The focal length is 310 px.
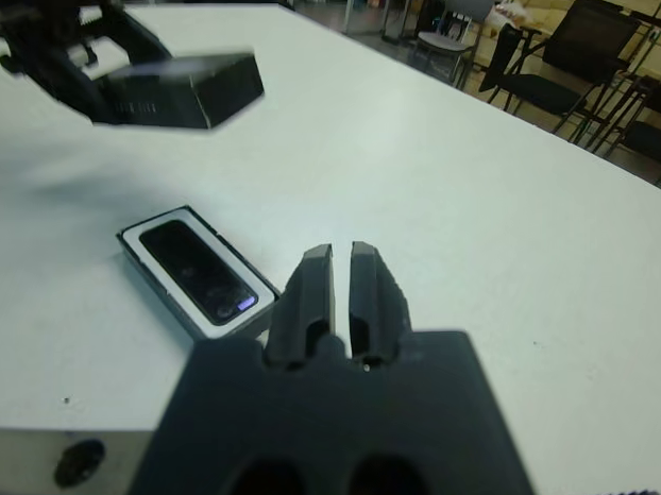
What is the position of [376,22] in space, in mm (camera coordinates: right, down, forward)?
(547, -2644, 3816)

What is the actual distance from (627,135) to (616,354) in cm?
200.9

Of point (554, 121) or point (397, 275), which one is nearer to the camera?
point (397, 275)

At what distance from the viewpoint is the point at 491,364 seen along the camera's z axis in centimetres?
19.3

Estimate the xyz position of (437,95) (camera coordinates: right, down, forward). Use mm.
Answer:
(180, -256, 537)

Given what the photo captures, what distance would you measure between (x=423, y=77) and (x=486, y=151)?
0.885 ft

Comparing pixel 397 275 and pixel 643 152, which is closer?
pixel 397 275

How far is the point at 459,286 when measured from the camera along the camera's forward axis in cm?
23.8

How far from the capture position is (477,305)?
0.23 metres

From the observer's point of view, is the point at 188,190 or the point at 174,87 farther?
the point at 188,190

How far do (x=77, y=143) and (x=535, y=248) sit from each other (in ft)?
1.40

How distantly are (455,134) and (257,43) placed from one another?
39.2 cm

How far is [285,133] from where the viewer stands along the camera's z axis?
0.36m

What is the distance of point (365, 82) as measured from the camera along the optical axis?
1.733 ft

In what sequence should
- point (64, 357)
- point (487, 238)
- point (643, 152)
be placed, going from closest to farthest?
point (64, 357), point (487, 238), point (643, 152)

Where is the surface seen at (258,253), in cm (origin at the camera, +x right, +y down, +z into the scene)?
(-5.2, 0.4, 23.2)

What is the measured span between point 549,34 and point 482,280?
2634 millimetres

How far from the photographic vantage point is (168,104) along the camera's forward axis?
18.9cm

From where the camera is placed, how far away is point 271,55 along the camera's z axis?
21.43 inches

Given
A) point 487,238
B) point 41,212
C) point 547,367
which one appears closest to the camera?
point 547,367

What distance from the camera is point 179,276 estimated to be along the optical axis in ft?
0.59

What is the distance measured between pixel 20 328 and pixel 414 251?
0.26 meters

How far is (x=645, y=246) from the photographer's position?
310mm
